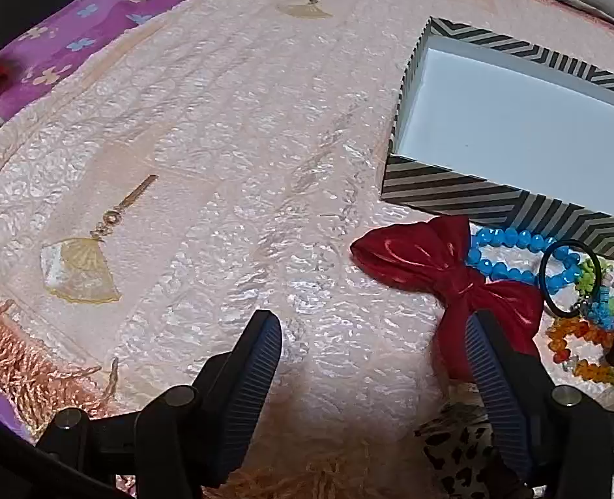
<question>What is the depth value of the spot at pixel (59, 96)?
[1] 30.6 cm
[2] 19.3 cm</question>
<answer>[1] 30.6 cm</answer>
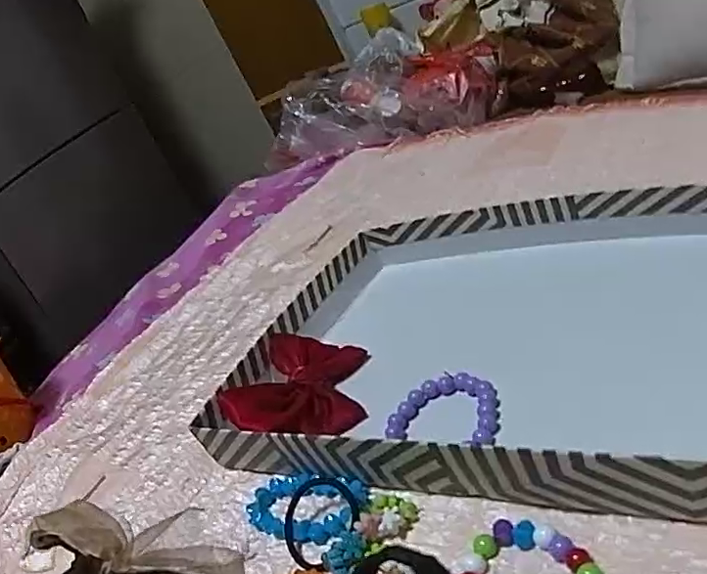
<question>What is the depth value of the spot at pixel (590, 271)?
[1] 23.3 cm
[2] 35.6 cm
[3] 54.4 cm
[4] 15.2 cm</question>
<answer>[2] 35.6 cm</answer>
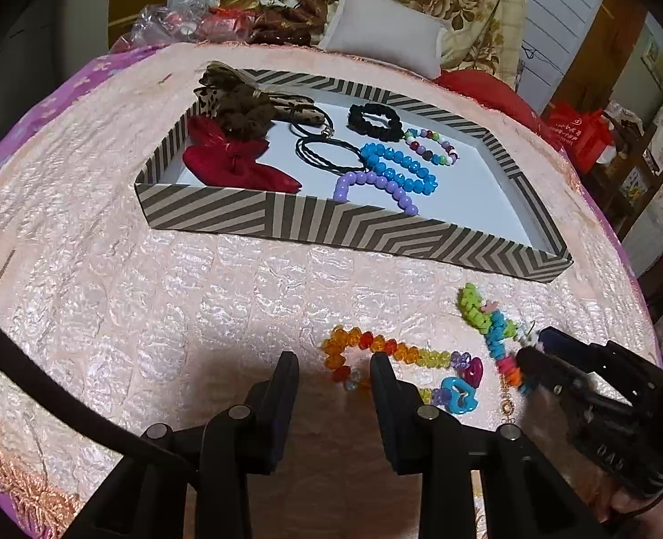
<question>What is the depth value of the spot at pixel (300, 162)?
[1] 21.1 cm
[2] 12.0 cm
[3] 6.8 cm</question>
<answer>[1] 21.1 cm</answer>
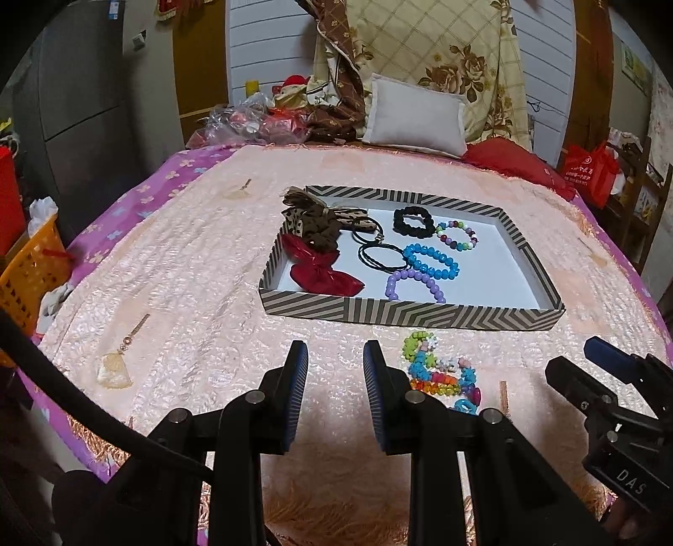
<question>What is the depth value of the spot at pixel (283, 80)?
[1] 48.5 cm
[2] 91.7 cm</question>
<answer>[2] 91.7 cm</answer>
